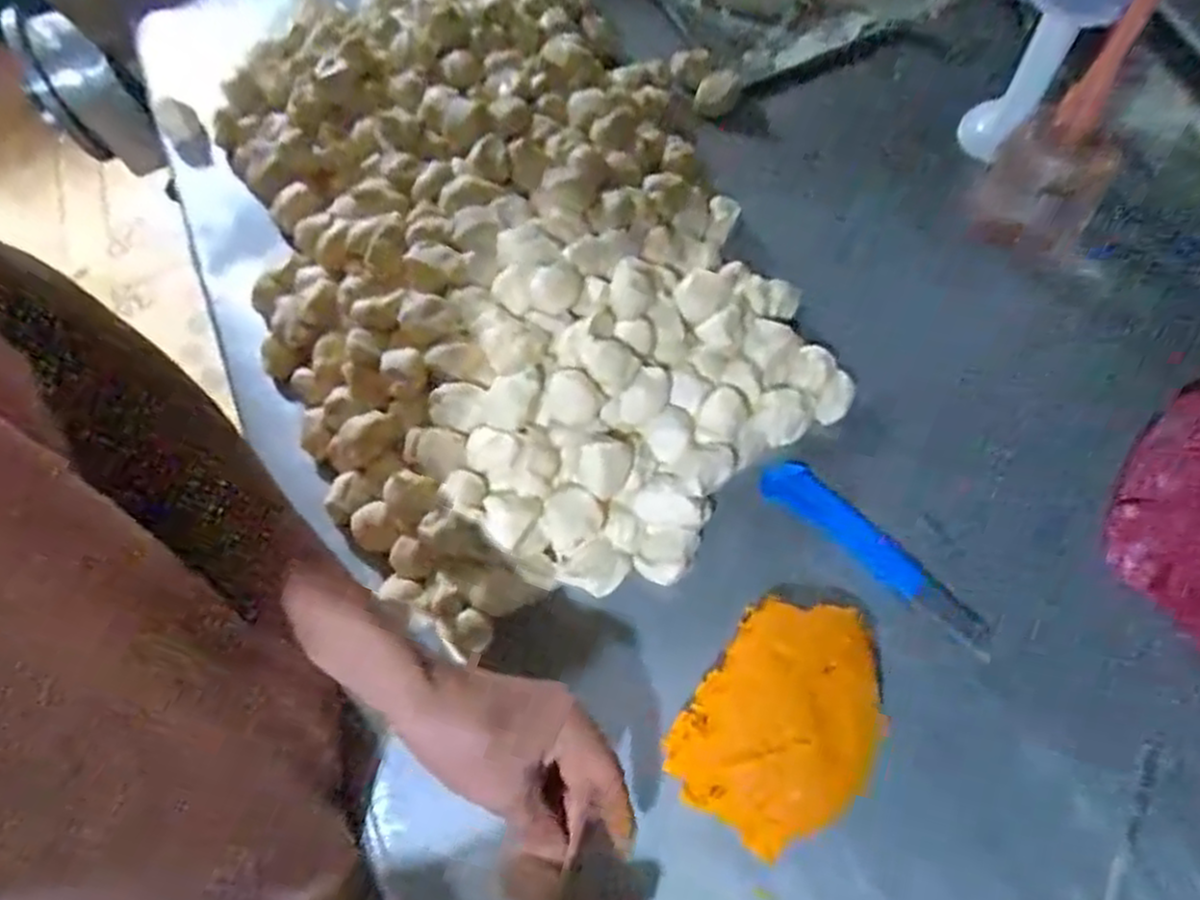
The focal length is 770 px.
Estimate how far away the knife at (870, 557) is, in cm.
55.7
